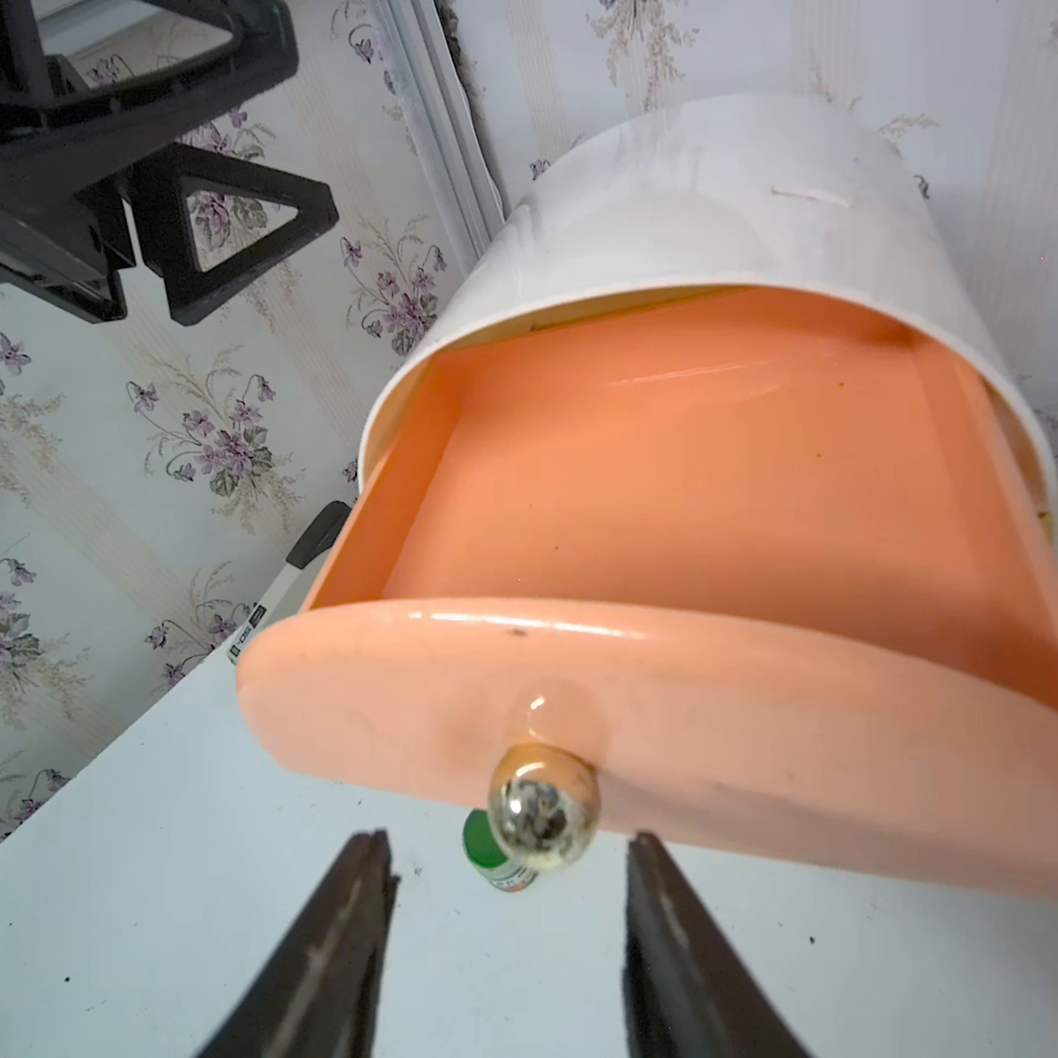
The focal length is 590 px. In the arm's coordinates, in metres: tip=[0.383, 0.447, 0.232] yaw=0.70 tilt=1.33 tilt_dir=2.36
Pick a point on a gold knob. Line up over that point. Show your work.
Gold knob: pixel (544, 816)
Spot straight below the gripper: below the image
Gap right in the image ≈ 0.005 m
Gap up in the image ≈ 0.013 m
Image right, in the arm's axes = (cos(yaw), sin(yaw)) = (cos(0.70), sin(0.70)) = (0.765, 0.644)
Image up, in the arm's axes = (-sin(yaw), cos(yaw)) = (-0.644, 0.765)
Move = gap right * image right + gap up * image up = 0.005 * (0.765, 0.644) + 0.013 * (-0.644, 0.765) = (-0.005, 0.013) m
New position = tip + move = (0.383, 0.447) + (-0.005, 0.013) = (0.378, 0.460) m
Length of the move = sqrt((-0.005)^2 + 0.013^2) = 0.014 m
Already lined up (within 0.02 m)? 0.014 < 0.02, so yes
